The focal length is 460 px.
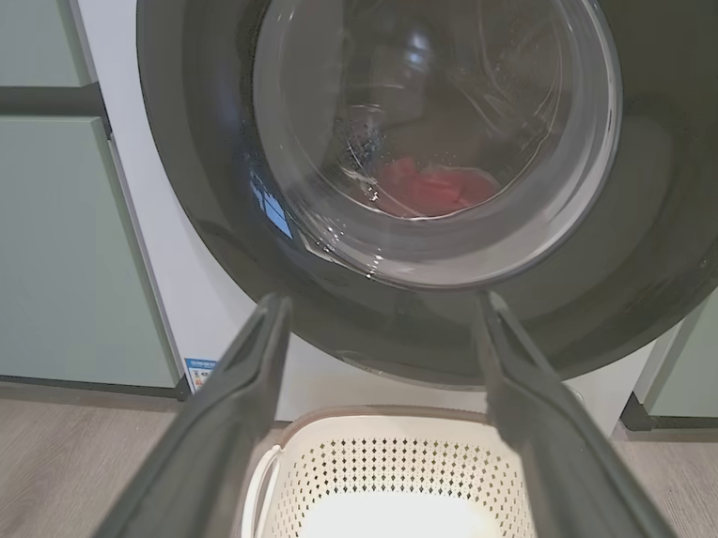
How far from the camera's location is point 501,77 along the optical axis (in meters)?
0.394

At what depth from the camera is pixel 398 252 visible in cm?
50.2

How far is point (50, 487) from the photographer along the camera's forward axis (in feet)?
2.206

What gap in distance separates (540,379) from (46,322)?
2.313 ft

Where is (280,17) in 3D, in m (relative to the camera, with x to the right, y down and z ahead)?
(-0.066, -0.212, 0.384)

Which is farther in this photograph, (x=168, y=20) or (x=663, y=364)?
(x=663, y=364)

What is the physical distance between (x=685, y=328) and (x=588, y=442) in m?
0.578

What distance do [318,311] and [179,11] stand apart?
0.297 m

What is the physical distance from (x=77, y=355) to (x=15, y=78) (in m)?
0.378

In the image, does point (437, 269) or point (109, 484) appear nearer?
point (437, 269)

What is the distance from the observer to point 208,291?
1.817 ft

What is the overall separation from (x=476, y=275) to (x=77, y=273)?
1.520 ft

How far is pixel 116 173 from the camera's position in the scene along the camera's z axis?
48.5cm

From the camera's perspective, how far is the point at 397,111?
43.1 centimetres

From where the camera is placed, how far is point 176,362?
0.654 meters

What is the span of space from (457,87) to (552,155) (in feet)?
0.359

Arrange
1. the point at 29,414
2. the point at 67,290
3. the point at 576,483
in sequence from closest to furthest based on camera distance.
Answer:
the point at 576,483
the point at 67,290
the point at 29,414

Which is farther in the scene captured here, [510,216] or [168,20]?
[510,216]

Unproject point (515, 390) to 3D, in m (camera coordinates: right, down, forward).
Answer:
(0.026, 0.020, 0.076)

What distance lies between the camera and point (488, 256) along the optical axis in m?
0.475

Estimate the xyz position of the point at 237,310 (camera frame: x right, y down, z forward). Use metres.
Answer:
(-0.144, 0.049, 0.565)

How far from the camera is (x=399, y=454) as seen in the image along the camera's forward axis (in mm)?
577

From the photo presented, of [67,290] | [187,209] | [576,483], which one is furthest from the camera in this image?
[67,290]
